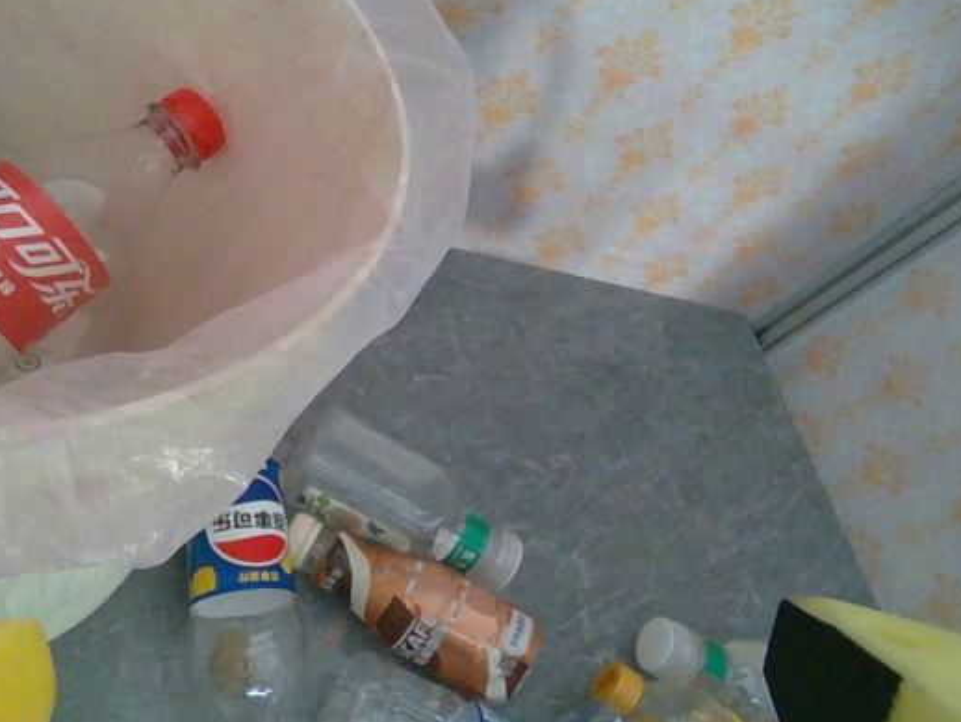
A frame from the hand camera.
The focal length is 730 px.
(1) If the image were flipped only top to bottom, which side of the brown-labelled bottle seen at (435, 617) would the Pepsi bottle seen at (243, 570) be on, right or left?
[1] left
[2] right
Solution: [1] left
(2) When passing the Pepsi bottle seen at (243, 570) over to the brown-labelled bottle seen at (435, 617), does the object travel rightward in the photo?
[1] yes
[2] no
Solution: [1] yes
